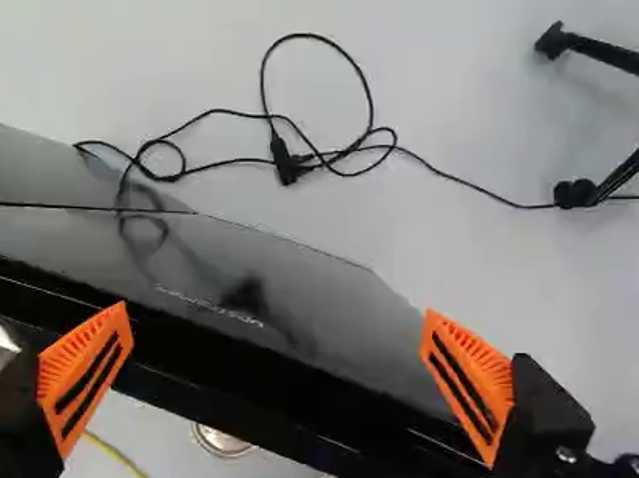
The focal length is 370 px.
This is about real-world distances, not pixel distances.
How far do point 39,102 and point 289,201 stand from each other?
757mm

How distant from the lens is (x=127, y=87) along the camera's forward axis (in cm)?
94.5

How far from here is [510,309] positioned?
3.271 ft

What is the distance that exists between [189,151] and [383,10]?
0.617 meters

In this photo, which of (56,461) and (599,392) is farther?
(599,392)

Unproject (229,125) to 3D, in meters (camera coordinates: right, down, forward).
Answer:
(-0.242, -0.298, 0.958)

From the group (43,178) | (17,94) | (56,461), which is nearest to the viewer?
(56,461)

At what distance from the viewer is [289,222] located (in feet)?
3.191

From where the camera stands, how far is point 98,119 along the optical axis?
94.5 centimetres

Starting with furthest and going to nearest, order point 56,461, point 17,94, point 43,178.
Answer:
1. point 17,94
2. point 43,178
3. point 56,461

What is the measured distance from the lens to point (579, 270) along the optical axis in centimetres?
100.2

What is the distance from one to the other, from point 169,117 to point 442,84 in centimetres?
71.3

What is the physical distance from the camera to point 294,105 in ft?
3.157

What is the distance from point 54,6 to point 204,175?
636mm

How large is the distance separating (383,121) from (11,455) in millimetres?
982

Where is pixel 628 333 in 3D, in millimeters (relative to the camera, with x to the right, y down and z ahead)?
(769, 240, 1009)

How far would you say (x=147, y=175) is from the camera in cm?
95.1

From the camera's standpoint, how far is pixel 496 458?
127 millimetres

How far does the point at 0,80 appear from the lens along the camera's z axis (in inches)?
36.71

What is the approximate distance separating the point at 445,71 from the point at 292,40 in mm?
395

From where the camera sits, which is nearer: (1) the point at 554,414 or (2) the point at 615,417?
(1) the point at 554,414

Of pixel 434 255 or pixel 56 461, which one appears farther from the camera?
pixel 434 255

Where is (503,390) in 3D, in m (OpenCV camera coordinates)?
(0.062, 0.052, 0.133)
